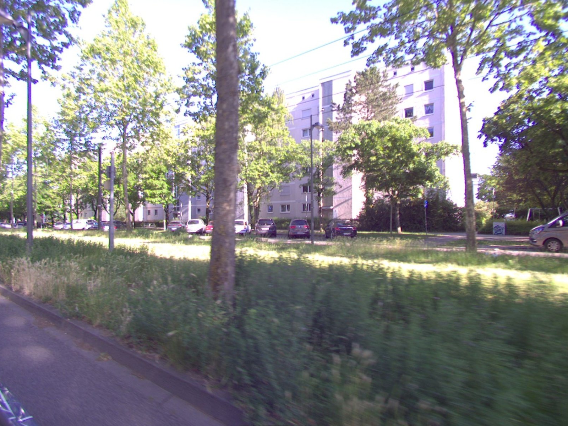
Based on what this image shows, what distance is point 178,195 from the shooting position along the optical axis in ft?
187

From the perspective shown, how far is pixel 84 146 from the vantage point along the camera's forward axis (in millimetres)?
38742

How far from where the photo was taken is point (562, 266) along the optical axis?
30.4 feet

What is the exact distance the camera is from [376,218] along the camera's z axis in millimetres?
35901

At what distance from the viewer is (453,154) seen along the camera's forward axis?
2915cm

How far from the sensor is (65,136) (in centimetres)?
3824

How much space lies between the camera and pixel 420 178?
23.8m

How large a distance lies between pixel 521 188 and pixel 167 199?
37.5 metres

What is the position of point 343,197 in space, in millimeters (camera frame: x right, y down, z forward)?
(7931, -2048, 47028)

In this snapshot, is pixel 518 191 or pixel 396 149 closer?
pixel 396 149

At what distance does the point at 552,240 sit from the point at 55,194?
252 ft

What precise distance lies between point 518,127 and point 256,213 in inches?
1430

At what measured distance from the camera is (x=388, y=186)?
984 inches

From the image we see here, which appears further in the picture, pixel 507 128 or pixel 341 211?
pixel 341 211

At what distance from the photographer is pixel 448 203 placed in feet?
112

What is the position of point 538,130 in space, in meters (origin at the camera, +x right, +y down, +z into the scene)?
(12.51, -3.95, 17.61)

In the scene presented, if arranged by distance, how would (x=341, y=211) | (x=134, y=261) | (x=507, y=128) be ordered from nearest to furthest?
(x=134, y=261) < (x=507, y=128) < (x=341, y=211)

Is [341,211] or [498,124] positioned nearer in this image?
[498,124]

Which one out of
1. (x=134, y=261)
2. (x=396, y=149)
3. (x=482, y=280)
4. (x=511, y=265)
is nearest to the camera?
(x=482, y=280)

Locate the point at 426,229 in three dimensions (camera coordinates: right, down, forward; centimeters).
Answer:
(1356, 154, 3390)

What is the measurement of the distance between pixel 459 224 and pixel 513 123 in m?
18.4

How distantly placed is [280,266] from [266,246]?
6.57 metres

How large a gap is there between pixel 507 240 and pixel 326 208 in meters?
27.0
